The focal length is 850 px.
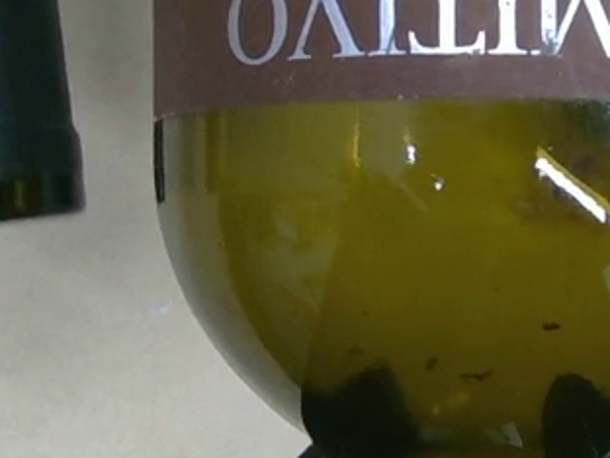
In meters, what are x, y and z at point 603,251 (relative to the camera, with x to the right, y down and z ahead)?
(0.027, 0.002, 0.075)

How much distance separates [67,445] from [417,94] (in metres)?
0.210

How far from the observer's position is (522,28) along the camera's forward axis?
6.8 centimetres

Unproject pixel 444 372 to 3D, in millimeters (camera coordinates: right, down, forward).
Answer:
(13, 14, 80)

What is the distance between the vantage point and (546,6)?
68mm

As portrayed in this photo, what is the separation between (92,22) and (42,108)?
96 millimetres

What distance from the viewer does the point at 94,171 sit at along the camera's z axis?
0.829ft

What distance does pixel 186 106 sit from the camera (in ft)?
0.279

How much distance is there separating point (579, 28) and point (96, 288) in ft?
0.672

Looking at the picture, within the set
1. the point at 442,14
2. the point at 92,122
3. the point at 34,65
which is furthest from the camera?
the point at 92,122

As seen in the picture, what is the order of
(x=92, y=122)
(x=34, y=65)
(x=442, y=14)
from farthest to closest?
(x=92, y=122) > (x=34, y=65) > (x=442, y=14)

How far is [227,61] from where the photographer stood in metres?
0.079

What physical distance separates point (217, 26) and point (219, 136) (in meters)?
0.010

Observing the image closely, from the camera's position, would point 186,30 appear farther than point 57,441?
No

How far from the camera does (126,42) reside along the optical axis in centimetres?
25.3

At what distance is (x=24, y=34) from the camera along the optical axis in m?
0.161

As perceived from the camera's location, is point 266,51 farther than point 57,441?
No

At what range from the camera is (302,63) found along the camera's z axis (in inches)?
2.91

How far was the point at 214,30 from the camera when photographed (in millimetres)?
80

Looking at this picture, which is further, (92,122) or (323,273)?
(92,122)

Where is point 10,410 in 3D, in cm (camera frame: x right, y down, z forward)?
(-7.7, 4.8, 25.0)

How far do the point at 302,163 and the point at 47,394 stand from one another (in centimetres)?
19.5
